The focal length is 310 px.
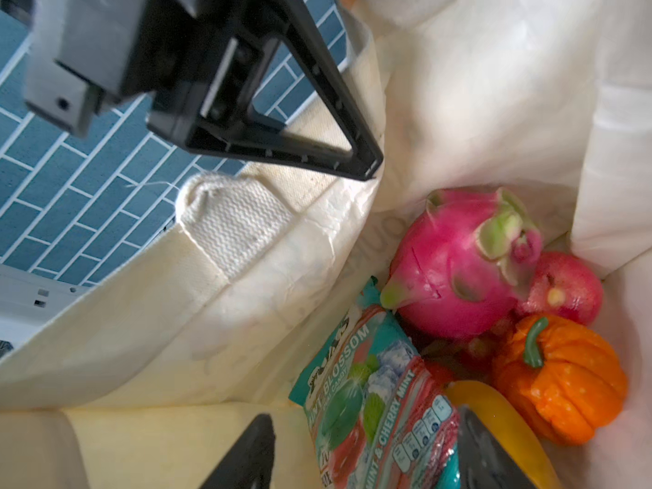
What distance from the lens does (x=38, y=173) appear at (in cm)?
55.4

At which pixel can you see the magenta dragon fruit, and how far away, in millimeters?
(449,268), 175 millimeters

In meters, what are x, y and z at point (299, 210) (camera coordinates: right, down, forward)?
(-0.012, -0.015, 0.155)

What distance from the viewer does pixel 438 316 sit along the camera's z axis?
19.0cm

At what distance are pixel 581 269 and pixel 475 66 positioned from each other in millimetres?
143

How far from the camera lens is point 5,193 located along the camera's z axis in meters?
0.555

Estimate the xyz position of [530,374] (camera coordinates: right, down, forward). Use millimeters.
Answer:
(116, 69, 164)

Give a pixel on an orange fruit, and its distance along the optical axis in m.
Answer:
(564, 381), 0.152 m

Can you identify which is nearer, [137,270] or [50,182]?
[137,270]

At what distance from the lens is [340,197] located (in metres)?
0.155

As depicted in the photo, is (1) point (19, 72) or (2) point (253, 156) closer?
(2) point (253, 156)

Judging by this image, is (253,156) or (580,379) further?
(580,379)

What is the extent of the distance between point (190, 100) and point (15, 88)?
557 mm

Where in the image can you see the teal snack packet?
[369,406]

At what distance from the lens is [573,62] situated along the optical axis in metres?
0.112

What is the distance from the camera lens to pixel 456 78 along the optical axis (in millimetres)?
137

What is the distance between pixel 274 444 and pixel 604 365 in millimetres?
174

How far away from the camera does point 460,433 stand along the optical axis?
0.083 meters

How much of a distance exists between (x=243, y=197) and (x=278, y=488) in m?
0.184

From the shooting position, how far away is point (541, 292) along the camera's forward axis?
0.616 ft
